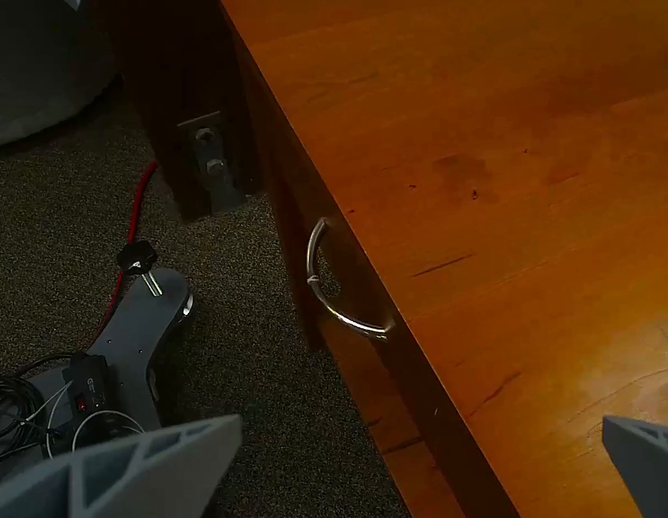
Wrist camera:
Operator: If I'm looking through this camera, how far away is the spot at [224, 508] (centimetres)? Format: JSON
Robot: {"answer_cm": 80.1}
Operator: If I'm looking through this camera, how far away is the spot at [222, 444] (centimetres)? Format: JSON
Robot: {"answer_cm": 10.4}
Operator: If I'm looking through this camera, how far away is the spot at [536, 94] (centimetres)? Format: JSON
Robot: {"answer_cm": 37.7}
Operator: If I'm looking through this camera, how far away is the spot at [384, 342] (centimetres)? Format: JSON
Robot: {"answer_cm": 34.2}
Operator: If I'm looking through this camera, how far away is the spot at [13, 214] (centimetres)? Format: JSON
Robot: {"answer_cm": 118.6}
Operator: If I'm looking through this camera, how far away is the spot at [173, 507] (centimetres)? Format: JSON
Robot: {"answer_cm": 9.0}
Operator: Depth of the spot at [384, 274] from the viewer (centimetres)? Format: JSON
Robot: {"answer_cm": 29.1}
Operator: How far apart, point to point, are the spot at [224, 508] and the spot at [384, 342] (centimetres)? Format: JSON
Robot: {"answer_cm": 59.2}
